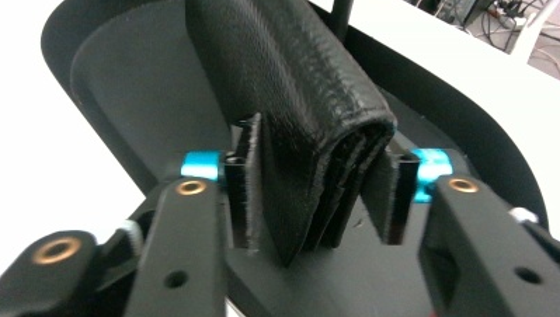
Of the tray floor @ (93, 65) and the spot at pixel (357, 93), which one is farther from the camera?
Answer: tray floor @ (93, 65)
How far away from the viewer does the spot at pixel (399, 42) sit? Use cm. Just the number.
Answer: 25.9
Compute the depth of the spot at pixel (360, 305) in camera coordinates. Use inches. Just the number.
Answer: 5.2
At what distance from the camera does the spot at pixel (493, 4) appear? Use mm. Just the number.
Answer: 1485
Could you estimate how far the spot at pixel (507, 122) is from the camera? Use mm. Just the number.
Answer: 200
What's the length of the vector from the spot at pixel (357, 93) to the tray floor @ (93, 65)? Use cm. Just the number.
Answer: 20.0
